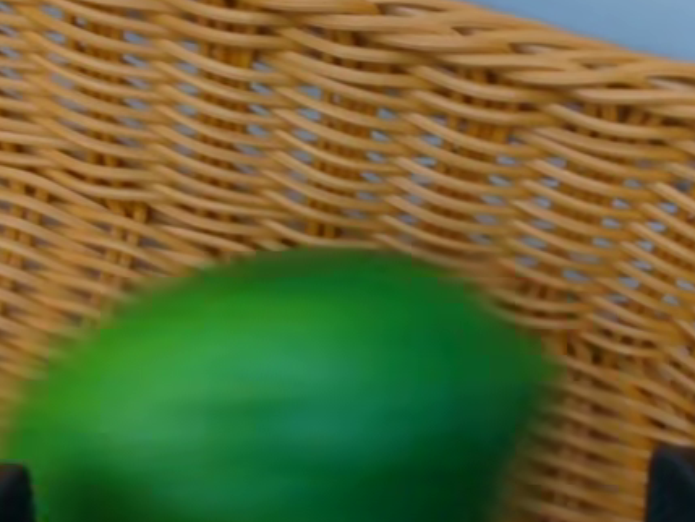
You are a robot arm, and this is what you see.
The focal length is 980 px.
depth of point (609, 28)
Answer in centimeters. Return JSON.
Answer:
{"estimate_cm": 25.0}
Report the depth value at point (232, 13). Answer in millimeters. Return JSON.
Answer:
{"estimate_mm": 212}
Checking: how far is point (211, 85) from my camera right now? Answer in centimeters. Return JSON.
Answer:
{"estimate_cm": 22.6}
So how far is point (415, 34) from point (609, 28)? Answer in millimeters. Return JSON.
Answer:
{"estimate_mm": 64}
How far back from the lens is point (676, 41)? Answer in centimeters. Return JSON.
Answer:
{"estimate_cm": 24.9}
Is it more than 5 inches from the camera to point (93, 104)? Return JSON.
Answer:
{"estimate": true}
